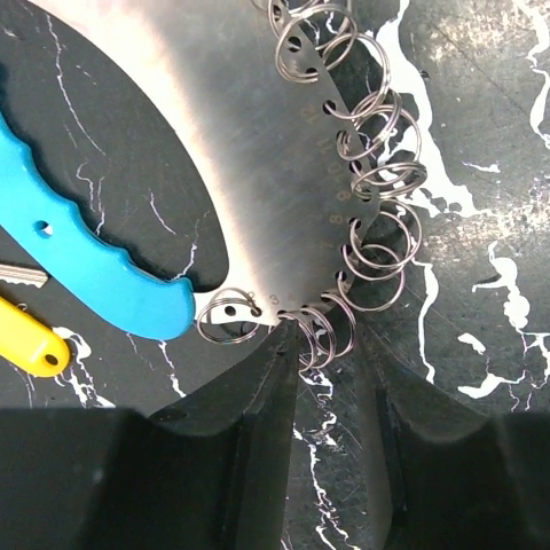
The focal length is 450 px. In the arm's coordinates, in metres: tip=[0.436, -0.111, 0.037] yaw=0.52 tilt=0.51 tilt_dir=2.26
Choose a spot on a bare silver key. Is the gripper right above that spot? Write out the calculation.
Bare silver key: at (22, 277)
Spot straight below the gripper: (329, 315)
Gap right in the image ≈ -0.117 m
Gap up in the image ≈ 0.008 m
Image right, in the arm's axes = (cos(yaw), sin(yaw)) = (cos(0.52), sin(0.52)) = (0.868, 0.497)
Image up, in the arm's axes = (-sin(yaw), cos(yaw)) = (-0.497, 0.868)
Move = gap right × image right + gap up × image up = -0.117 × (0.868, 0.497) + 0.008 × (-0.497, 0.868) = (-0.106, -0.051) m
Target = tip + move = (0.436, -0.111) + (-0.106, -0.051) = (0.330, -0.162) m
Length of the move = √((-0.106)² + (-0.051)²) = 0.118 m
Lined up (within 0.02 m)? 0.118 ≥ 0.02, so no
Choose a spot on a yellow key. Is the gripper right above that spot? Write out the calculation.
Yellow key: at (4, 329)
Spot straight below the gripper: (329, 315)
Gap right in the image ≈ -0.130 m
Gap up in the image ≈ -0.013 m
Image right, in the arm's axes = (cos(yaw), sin(yaw)) = (cos(0.52), sin(0.52)) = (0.868, 0.497)
Image up, in the arm's axes = (-sin(yaw), cos(yaw)) = (-0.497, 0.868)
Move = gap right × image right + gap up × image up = -0.130 × (0.868, 0.497) + (-0.013) × (-0.497, 0.868) = (-0.106, -0.076) m
Target = tip + move = (0.436, -0.111) + (-0.106, -0.076) = (0.330, -0.187) m
Length of the move = √((-0.106)² + (-0.076)²) = 0.130 m
Lined up (within 0.02 m)? 0.130 ≥ 0.02, so no
